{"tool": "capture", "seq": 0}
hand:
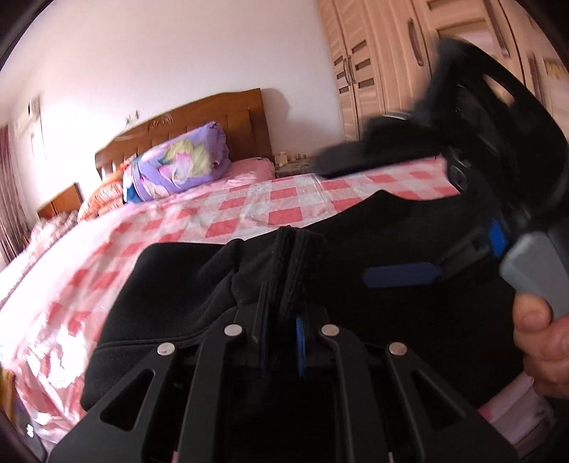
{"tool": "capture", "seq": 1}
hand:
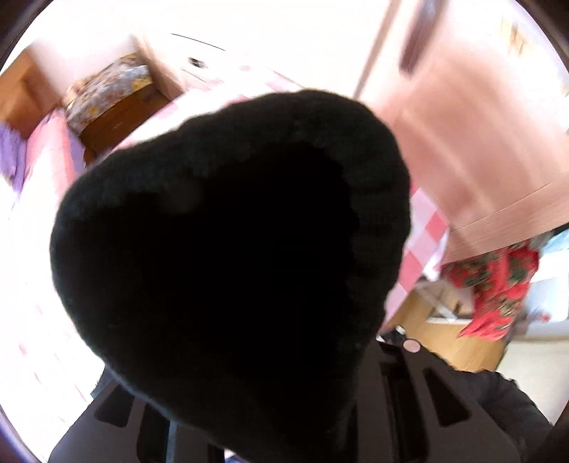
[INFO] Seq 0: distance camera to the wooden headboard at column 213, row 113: 1.521 m
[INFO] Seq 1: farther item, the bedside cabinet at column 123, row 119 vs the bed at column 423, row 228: the bedside cabinet
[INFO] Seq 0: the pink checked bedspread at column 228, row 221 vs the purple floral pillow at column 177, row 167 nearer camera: the pink checked bedspread
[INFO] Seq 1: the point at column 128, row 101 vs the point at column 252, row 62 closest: the point at column 252, row 62
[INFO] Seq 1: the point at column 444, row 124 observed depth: 0.251 m
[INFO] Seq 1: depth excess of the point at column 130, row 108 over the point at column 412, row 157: 0.634 m
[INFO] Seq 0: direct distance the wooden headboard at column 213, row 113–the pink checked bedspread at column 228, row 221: 1.539 m
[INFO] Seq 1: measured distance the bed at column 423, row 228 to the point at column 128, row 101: 1.609 m
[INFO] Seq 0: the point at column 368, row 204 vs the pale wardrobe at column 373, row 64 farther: the pale wardrobe at column 373, row 64
